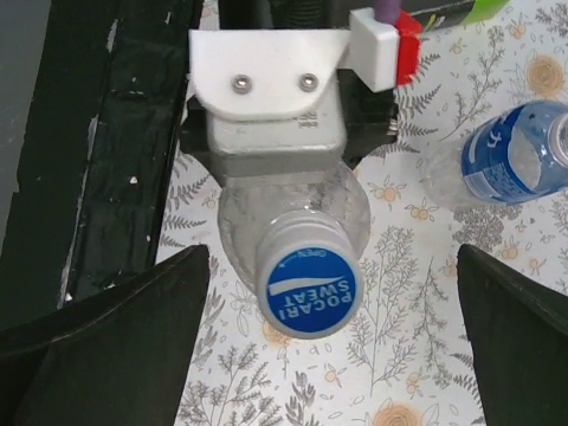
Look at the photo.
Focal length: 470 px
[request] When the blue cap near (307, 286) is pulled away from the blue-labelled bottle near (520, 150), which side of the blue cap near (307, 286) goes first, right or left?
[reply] Left.
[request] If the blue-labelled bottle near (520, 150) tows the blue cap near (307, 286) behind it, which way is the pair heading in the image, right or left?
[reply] Right.
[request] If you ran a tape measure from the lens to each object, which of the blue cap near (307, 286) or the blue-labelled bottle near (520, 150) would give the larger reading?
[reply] The blue-labelled bottle.
